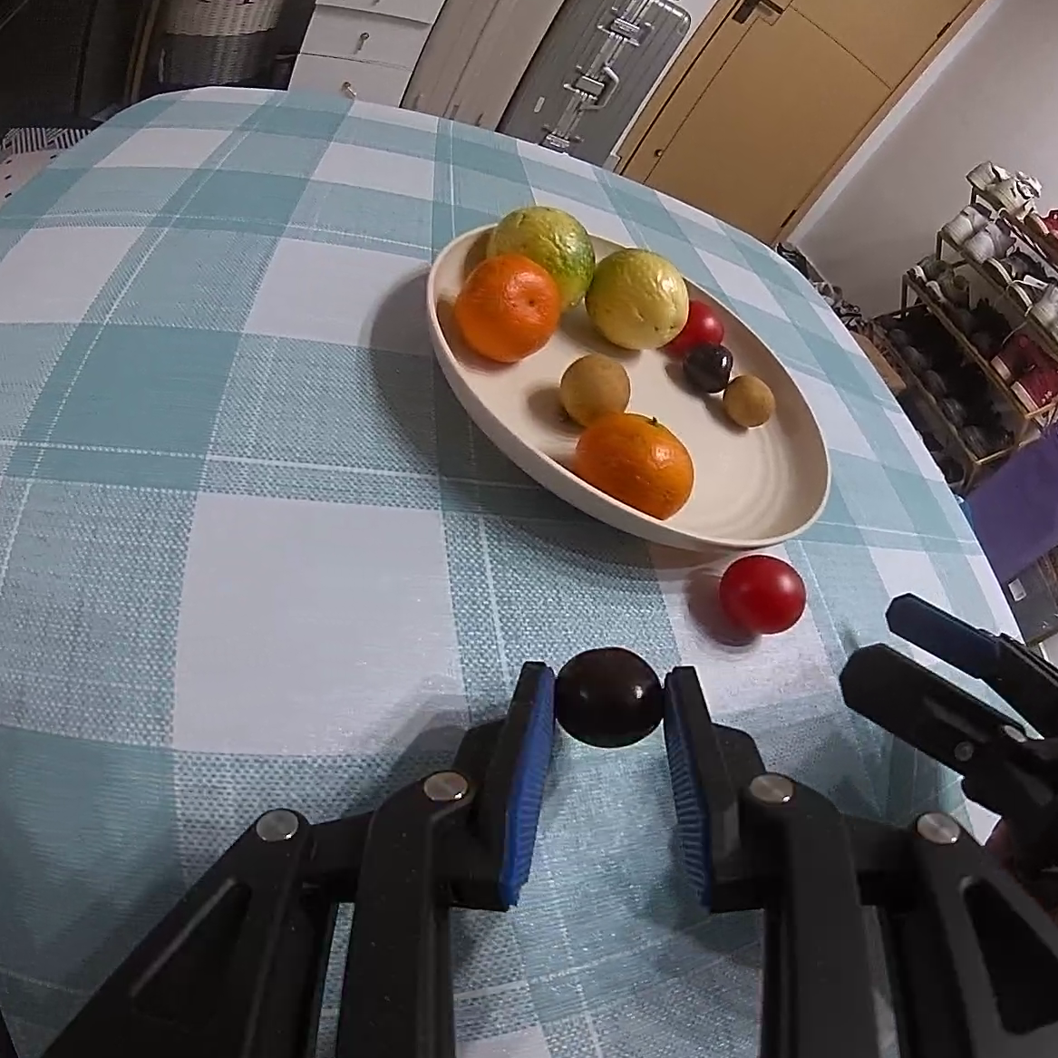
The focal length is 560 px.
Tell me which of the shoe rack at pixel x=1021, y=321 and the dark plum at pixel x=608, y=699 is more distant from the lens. the shoe rack
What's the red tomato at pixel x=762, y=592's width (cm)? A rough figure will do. 4 cm
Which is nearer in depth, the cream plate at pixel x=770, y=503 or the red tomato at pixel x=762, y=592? the red tomato
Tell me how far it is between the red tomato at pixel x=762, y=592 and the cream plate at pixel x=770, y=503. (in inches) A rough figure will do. 3 in
